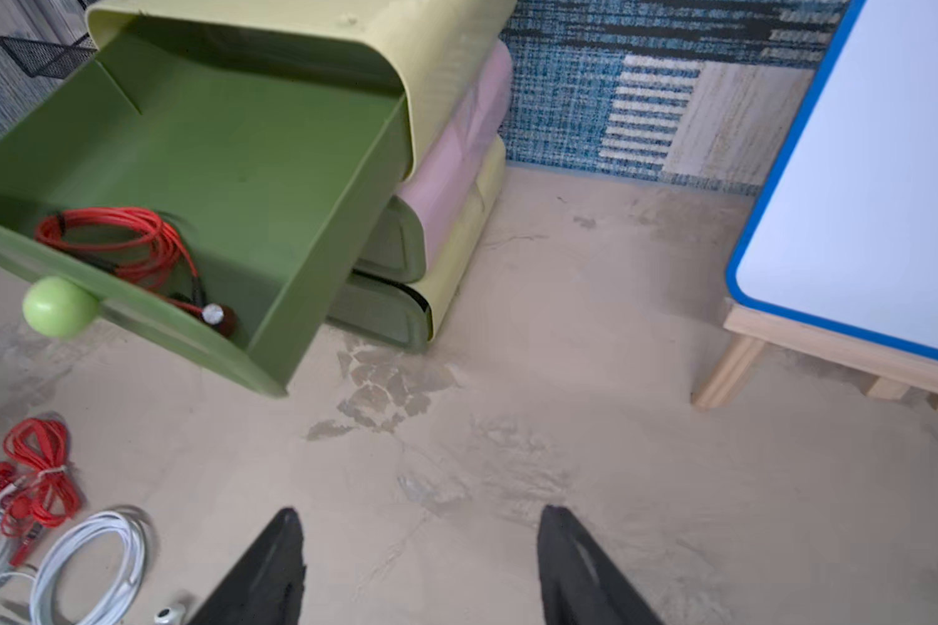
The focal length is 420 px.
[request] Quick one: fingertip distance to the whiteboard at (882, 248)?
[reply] Looks like 278mm.
